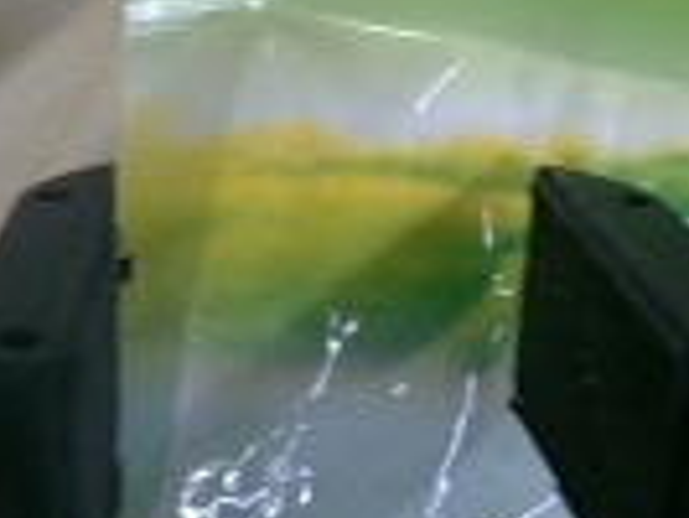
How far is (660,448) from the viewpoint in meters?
0.081

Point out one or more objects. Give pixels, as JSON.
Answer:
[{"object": "bag", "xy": [603, 28]}]

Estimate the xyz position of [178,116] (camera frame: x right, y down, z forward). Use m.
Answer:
(-0.016, -0.013, 0.104)

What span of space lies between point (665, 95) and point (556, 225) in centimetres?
3.7

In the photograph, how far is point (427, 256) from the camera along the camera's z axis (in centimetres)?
10.8

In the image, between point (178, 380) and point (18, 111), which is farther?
point (18, 111)

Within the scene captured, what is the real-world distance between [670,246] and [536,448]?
0.024m

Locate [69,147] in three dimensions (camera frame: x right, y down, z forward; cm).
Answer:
(-3.4, -1.4, 13.5)

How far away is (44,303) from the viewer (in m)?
0.079

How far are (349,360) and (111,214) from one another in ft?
0.083

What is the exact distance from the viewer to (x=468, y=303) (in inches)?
4.27

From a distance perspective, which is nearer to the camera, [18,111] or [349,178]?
[349,178]

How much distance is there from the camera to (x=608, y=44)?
4.94 inches

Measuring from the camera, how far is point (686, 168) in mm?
126

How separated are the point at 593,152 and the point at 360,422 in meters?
0.042

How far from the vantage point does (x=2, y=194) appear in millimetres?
131

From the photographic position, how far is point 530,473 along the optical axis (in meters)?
0.104
